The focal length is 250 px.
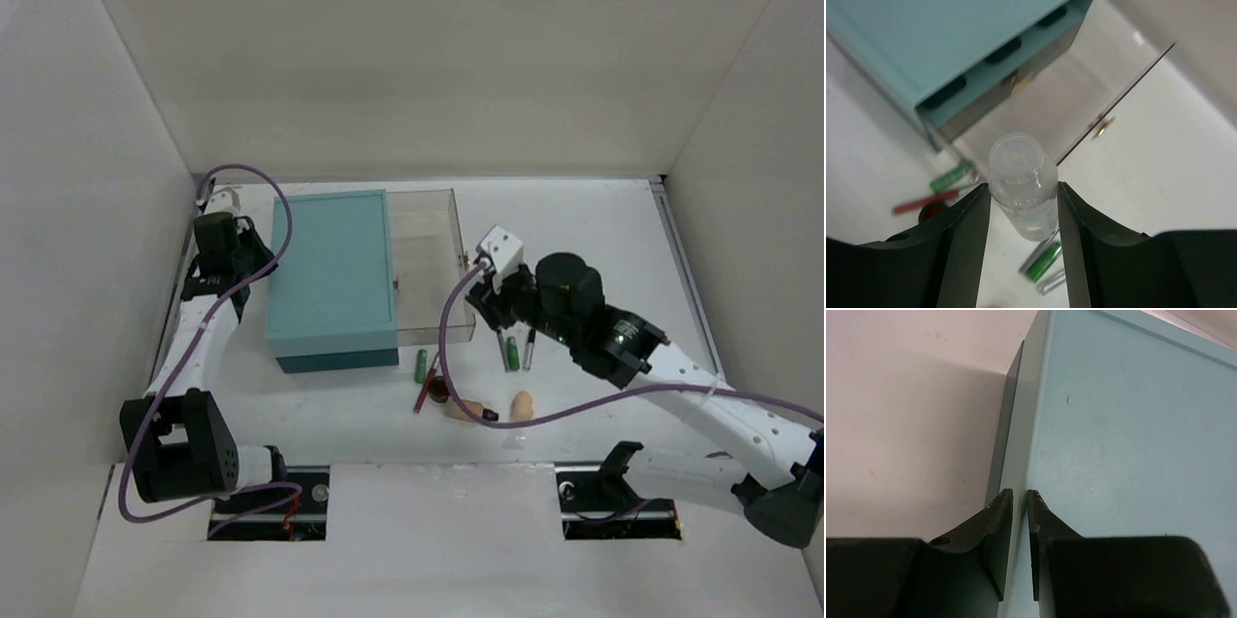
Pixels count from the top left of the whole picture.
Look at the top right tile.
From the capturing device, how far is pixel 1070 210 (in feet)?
0.329

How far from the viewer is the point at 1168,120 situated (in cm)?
50.8

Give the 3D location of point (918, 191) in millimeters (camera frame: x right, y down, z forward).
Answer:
(-169, 54, 373)

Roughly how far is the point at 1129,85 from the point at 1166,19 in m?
0.164

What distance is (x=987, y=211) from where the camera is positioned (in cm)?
14.1

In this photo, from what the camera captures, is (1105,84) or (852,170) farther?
(1105,84)

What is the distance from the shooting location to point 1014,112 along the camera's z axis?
1.450ft

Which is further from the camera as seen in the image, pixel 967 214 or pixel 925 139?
pixel 925 139

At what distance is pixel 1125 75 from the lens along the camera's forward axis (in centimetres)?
51.8

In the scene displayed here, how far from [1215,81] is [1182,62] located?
7.6 centimetres

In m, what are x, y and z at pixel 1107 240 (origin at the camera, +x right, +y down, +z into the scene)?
(0.020, 0.022, 0.067)

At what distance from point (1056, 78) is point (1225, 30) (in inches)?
12.42

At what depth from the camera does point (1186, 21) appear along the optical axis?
19.52 inches

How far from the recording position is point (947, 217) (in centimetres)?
9.3

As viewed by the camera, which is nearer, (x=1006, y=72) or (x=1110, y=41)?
(x=1006, y=72)

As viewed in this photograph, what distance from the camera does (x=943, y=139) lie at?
1.207 feet

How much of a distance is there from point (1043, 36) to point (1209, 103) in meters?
0.401
